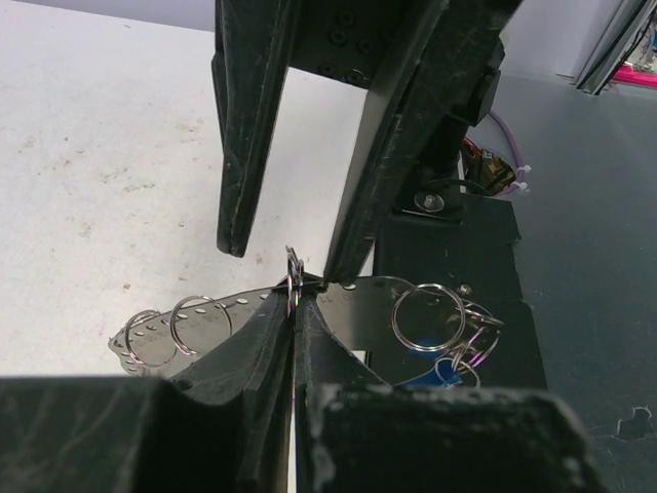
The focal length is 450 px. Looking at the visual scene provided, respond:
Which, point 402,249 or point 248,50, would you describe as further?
point 402,249

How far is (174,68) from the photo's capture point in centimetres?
58.6

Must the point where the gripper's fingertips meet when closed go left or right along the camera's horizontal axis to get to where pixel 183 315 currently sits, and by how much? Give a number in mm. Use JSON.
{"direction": "left", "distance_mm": 42}

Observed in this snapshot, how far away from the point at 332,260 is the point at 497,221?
0.369 meters

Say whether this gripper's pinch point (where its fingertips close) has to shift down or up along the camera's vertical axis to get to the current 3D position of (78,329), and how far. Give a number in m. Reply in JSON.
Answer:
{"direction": "down", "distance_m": 0.042}

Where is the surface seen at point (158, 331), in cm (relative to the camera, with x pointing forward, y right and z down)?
(17.0, -6.6, 3.3)

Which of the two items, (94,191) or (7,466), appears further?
(94,191)

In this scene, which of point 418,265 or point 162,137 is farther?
point 162,137

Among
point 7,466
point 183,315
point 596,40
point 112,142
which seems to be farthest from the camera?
point 596,40

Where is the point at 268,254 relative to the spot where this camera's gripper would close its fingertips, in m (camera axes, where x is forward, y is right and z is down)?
(0.240, -0.041, -0.012)

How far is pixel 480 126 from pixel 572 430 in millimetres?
599

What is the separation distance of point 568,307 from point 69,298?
412mm

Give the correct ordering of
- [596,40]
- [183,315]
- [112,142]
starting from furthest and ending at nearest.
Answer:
[596,40]
[112,142]
[183,315]

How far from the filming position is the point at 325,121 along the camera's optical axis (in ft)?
1.778

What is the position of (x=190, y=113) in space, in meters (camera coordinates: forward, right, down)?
(0.519, -0.163, -0.157)

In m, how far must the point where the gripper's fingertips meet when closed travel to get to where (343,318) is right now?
0.018

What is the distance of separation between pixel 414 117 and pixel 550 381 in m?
0.300

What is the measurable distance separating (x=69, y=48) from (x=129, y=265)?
41.3 cm

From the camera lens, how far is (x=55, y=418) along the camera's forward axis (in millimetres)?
30

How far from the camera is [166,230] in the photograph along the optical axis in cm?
39.2

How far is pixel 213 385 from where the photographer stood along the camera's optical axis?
0.072m

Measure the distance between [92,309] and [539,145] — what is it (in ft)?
1.735

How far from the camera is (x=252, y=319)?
0.114 metres

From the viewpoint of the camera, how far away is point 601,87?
68.2 centimetres

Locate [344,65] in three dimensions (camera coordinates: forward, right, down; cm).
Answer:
(15.2, 0.5, -6.2)

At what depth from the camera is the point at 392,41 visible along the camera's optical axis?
139 mm

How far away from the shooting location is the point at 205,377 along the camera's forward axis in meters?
0.077
